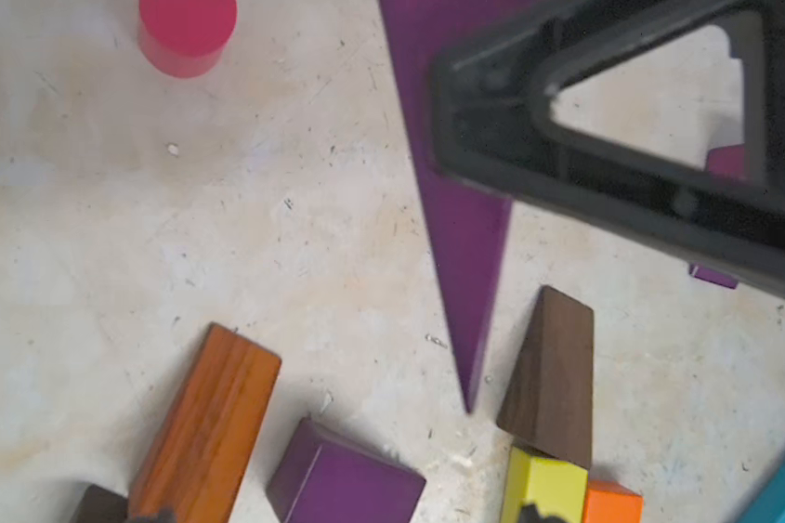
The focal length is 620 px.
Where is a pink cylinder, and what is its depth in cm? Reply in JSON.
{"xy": [187, 18], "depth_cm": 19.3}
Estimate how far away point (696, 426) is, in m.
0.287
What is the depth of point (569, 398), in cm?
24.9
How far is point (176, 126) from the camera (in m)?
0.219
